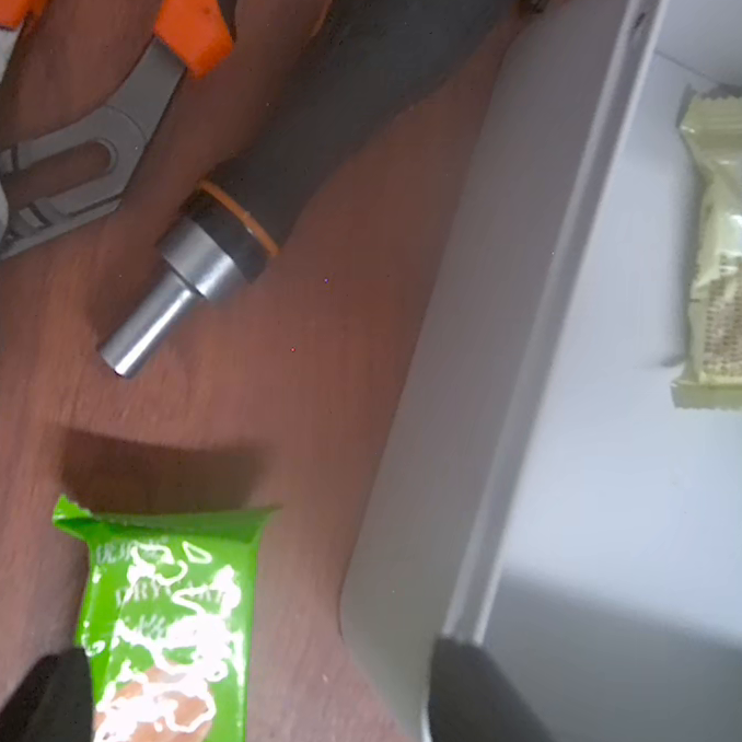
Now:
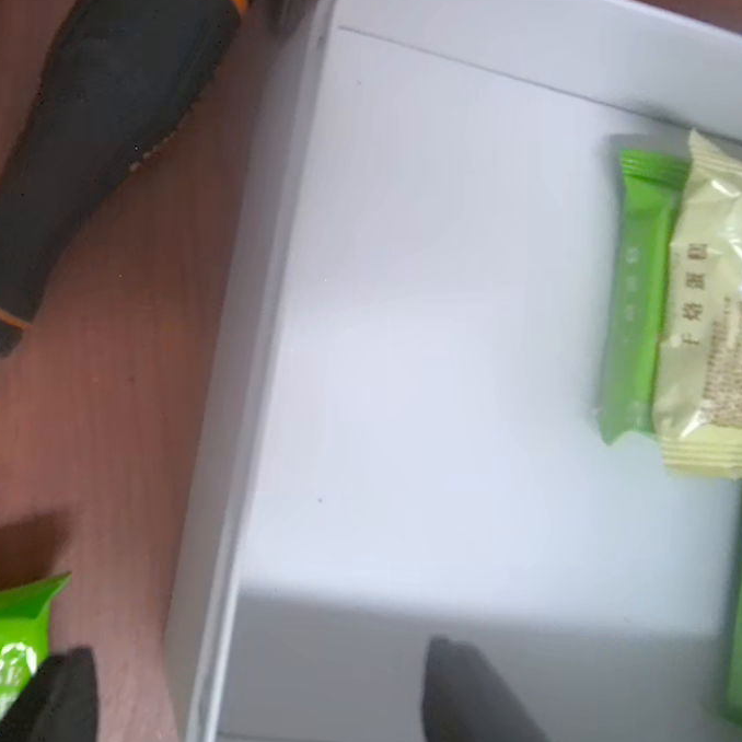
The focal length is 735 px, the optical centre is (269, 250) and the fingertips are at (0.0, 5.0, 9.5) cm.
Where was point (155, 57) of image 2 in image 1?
[451, 8]
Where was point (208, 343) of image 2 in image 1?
[420, 304]
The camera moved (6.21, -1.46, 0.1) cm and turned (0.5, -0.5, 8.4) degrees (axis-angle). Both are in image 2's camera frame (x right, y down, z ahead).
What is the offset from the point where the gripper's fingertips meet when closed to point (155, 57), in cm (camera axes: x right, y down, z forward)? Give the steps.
In image 1: (451, 8)
Lens distortion: small
Corrected for the turn = (451, 8) rotated by (-0.5, 0.5, -8.4) degrees = (420, -10)
Disparity in x = 420 - 155 = 265 px
Pixels from centre = 420 - 269 = 151 px
Depth = (focal length * move right - pixels from centre * move ahead) / disparity = (735 * 6.21 - 151 * 0.1) / 265 = (4564.35 - 15.1) / 265 = 4549.25 / 265 = 17.2 cm
Right of the camera ≈ -2.6 cm
Down from the camera ≈ -4.2 cm
Offset = (right, down, depth) - fingertips = (-2.6, -4.2, 17.2) - (0.0, 5.0, 9.5) = (-2.6, -9.2, 7.7) cm
Between the fingers? no
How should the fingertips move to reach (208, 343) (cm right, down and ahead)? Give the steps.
In image 1: (420, 304)
Lens distortion: small
Corrected for the turn = (420, 304) rotated by (-0.5, 0.5, -8.4) degrees = (434, 287)
Disparity in x = 434 - 208 = 226 px
Pixels from centre = 434 - 269 = 165 px
Depth = (focal length * move right - pixels from centre * move ahead) / disparity = (735 * 6.21 - 165 * 0.1) / 226 = (4564.35 - 16.5) / 226 = 4547.85 / 226 = 20.1 cm
Right of the camera = (x - centre x) * depth / focal length = (208 - 269) * 20.1 / 735 = -1.7 cm
Down from the camera = (y - centre y) * depth / focal length = (343 - 250) * 20.1 / 735 = 2.5 cm
Offset = (right, down, depth) - fingertips = (-1.7, 2.5, 20.1) - (0.0, 5.0, 9.5) = (-1.7, -2.5, 10.6) cm
Between the fingers? no
